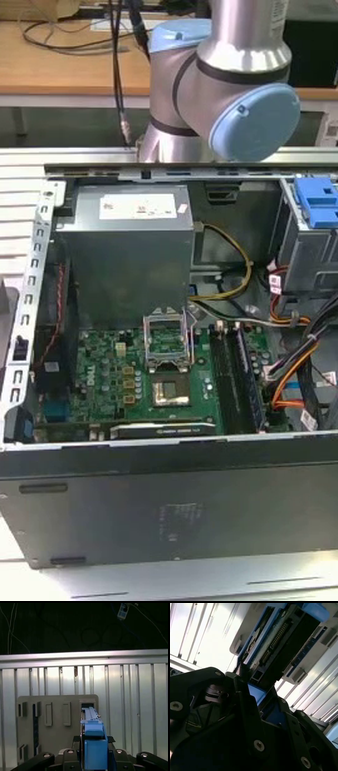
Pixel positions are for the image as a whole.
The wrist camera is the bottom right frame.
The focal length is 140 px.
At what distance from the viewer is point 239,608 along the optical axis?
11.53 inches

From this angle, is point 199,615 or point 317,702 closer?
point 199,615

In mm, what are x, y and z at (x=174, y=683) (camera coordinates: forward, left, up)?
(80, 48, 2)

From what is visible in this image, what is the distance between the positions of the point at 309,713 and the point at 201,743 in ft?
1.510

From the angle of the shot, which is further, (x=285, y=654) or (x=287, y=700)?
(x=287, y=700)

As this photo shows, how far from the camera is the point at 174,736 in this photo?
64 millimetres

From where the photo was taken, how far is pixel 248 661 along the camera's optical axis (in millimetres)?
152

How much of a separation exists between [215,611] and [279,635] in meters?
0.243

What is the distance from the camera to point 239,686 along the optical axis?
0.357 feet

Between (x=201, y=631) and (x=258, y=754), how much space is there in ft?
1.058

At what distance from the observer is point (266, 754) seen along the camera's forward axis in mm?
64

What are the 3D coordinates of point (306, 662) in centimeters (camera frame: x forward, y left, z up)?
(36.3, -13.4, 6.2)

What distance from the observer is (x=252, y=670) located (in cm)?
13.2

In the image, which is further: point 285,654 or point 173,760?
point 285,654

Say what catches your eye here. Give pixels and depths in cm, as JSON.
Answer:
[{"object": "disk", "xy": [287, 641], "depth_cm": 11.0}]

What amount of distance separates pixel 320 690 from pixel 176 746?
427 mm

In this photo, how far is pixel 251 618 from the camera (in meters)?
0.299

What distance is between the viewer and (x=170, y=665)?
0.349 meters
